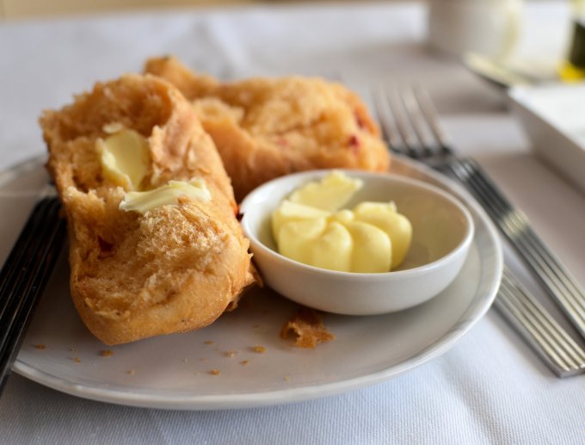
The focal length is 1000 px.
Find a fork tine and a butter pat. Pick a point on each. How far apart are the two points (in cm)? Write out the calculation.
Fork tine: at (402, 124), depth ≈ 50.5 cm
Butter pat: at (341, 229), depth ≈ 35.6 cm
Gap in the image plane ≈ 6.4 cm
Depth gap = 50.5 - 35.6 = 14.9 cm
Total distance = sqrt(gap in the image plane^2 + depth gap^2) = sqrt(6.4^2 + 14.9^2) = 16.2 cm
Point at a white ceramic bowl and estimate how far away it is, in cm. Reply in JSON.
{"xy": [366, 288], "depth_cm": 33.5}
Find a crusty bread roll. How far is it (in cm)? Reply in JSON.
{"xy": [157, 240], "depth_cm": 33.0}
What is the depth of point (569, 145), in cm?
44.6
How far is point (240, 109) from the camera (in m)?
0.426
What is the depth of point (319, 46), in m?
0.646
